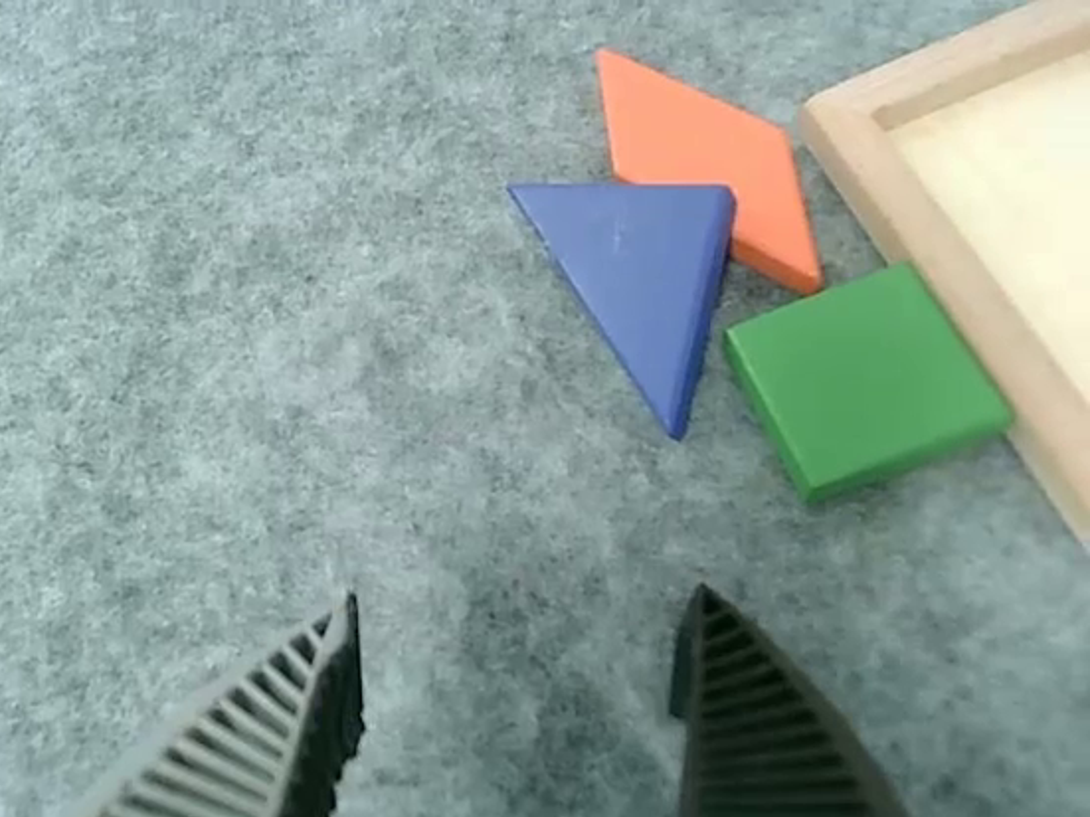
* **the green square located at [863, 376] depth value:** 0.158 m
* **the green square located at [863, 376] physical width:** 0.037 m
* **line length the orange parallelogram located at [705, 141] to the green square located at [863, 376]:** 0.061 m
